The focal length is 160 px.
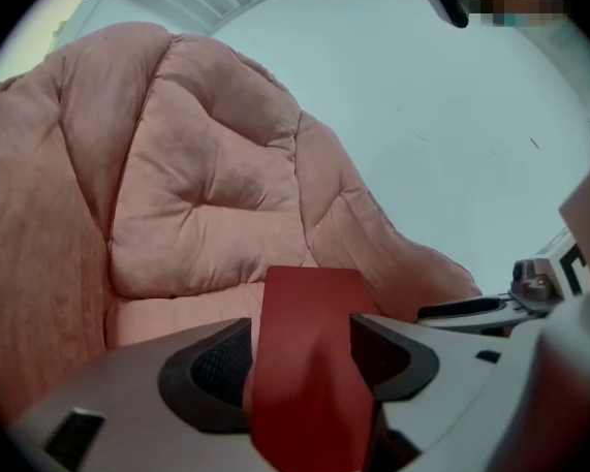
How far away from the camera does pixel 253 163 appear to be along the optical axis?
0.884 feet

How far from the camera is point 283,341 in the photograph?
15.3 cm

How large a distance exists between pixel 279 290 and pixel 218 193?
0.589 feet

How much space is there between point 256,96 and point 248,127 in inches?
2.46

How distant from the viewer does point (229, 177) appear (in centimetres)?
23.6

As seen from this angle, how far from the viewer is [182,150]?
0.537ft

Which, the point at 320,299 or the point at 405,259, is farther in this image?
the point at 405,259

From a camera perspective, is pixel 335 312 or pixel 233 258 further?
pixel 233 258

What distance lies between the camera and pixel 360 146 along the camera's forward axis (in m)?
0.529

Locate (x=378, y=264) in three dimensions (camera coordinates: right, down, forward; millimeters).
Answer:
(153, 53, 261)

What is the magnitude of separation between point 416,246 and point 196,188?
1.296 feet

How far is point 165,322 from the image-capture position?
128 millimetres

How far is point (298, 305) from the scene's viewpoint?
19.8 cm

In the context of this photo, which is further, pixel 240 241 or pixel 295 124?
pixel 295 124

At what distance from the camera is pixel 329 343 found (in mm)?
155

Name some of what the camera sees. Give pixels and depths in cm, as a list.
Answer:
- book (303, 312): 18.9 cm

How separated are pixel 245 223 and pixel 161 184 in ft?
0.477

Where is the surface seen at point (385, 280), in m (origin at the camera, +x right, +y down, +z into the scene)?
(0.161, 0.079, 0.247)
